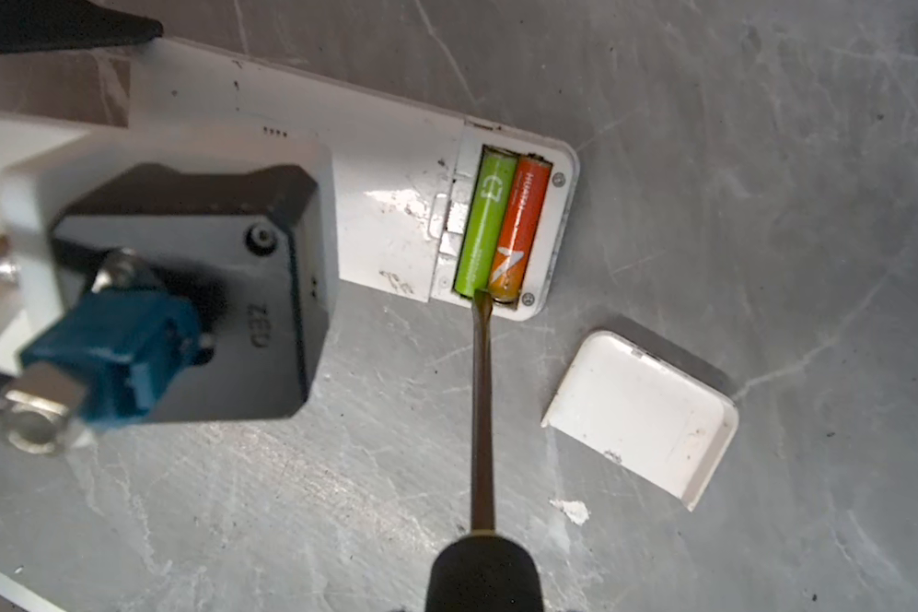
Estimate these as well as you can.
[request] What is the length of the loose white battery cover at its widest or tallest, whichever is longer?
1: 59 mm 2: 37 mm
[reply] 1: 59 mm
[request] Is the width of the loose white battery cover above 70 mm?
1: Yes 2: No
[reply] 2: No
